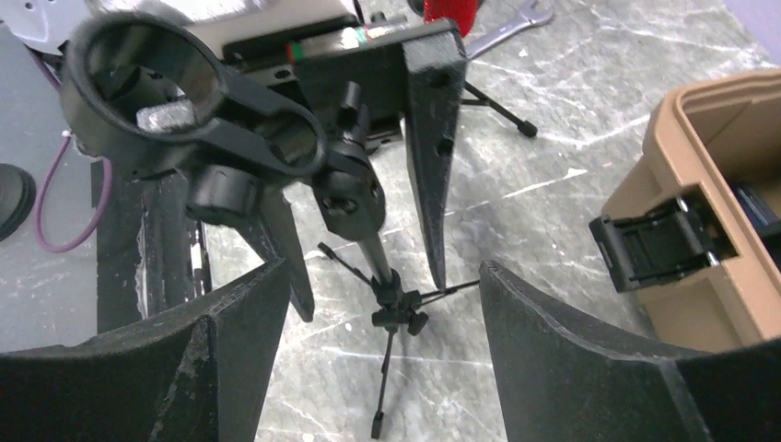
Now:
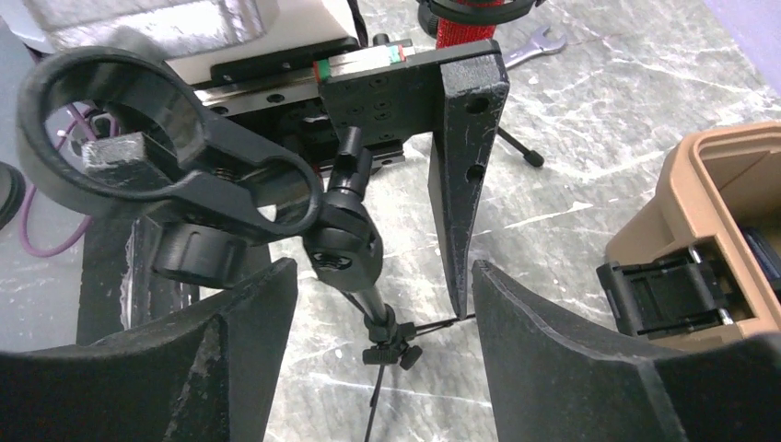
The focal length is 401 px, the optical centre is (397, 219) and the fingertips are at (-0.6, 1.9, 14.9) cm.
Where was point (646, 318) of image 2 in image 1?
[638, 267]
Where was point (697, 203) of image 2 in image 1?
[682, 154]
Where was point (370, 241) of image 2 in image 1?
[372, 188]
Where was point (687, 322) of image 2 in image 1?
[678, 269]
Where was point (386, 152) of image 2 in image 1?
[381, 131]
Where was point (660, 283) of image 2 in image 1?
[651, 234]
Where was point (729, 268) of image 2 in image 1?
[714, 213]
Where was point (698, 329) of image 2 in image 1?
[688, 274]
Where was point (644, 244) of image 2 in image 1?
[634, 199]
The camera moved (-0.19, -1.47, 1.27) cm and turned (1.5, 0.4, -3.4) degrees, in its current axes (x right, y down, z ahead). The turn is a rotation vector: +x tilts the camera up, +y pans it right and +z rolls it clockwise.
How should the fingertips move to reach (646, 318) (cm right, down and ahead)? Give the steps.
In image 1: (638, 267)
Lens distortion: small
Without the rotation = (638, 267) rotated by (-1.5, -0.4, 3.4) degrees = (632, 292)
Parallax in y = 292 − 318 = -26 px
Pixels from centre = 292 − 219 = 73 px
Depth = (focal length × move down − pixels from centre × move ahead) ÷ parallax = (401 × (-1.47) − 73 × 1.27) ÷ (-26) = (-589.47 − 92.71) ÷ (-26) = -682.18 ÷ (-26) = 26.2 cm
Right of the camera = (x − centre x) × depth ÷ focal length = (646 − 397) × 26.2 ÷ 401 = 16.3 cm
Down from the camera = (y − centre y) × depth ÷ focal length = (318 − 219) × 26.2 ÷ 401 = 6.5 cm
Offset = (right, down, depth) − fingertips = (16.3, 6.5, 26.2) − (-0.6, 1.9, 14.9) = (16.9, 4.6, 11.3) cm
Would the fingertips close on that exact spot? no
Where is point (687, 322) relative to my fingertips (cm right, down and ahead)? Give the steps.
In image 1: (678, 269)
Lens distortion: small
Without the rotation = (678, 269) rotated by (-1.5, -0.4, 3.4) degrees = (671, 296)
Parallax in y = 296 − 322 = -26 px
Pixels from centre = 296 − 219 = 77 px
Depth = (focal length × move down − pixels from centre × move ahead) ÷ parallax = (401 × (-1.47) − 77 × 1.27) ÷ (-26) = (-589.47 − 97.79) ÷ (-26) = -687.26 ÷ (-26) = 26.4 cm
Right of the camera ≈ 19.3 cm
Down from the camera ≈ 6.9 cm
Offset = (right, down, depth) − fingertips = (19.3, 6.9, 26.4) − (-0.6, 1.9, 14.9) = (19.9, 5.0, 11.5) cm
Would the fingertips close on that exact spot? no
